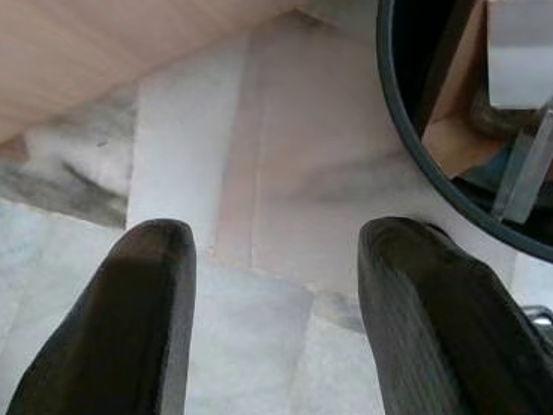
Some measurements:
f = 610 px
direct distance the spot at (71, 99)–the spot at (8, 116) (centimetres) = 6.4
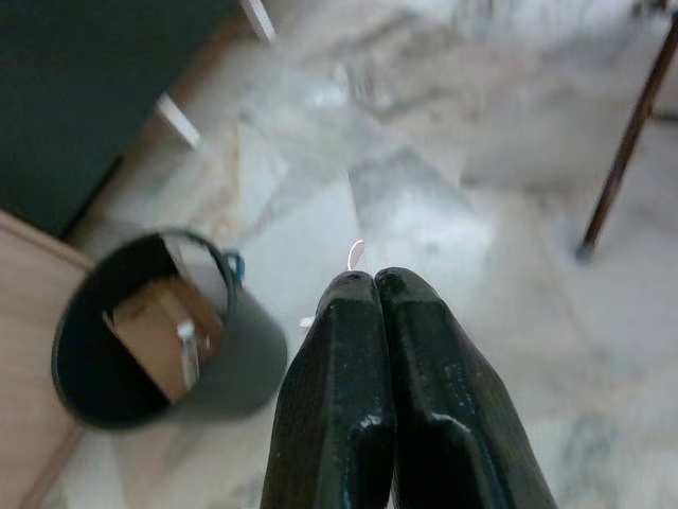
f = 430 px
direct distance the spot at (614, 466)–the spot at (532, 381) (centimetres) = 14.7
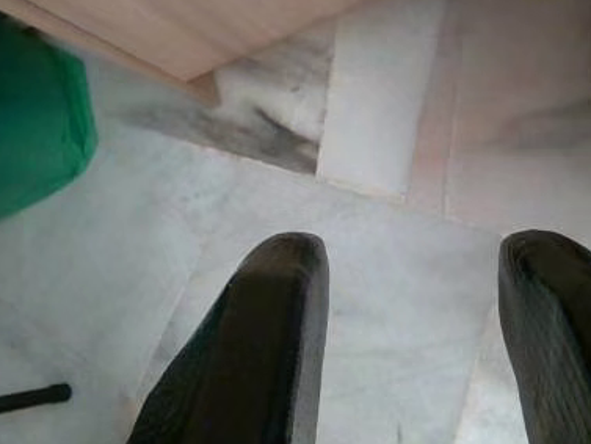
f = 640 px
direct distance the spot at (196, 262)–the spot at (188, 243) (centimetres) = 2.5
